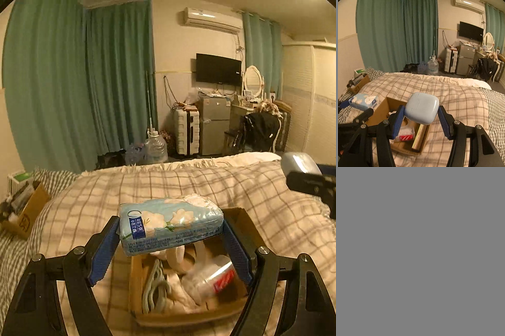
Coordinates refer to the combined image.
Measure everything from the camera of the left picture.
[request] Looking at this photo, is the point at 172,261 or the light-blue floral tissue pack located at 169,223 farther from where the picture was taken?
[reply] The point at 172,261.
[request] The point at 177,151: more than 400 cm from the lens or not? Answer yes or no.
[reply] No.
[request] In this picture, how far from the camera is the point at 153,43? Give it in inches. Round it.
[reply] About 66 in.
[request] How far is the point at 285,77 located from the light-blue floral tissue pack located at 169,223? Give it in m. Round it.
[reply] About 3.17 m.
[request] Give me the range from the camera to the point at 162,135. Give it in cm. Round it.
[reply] About 201 cm.
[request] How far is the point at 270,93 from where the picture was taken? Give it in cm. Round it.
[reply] About 205 cm.
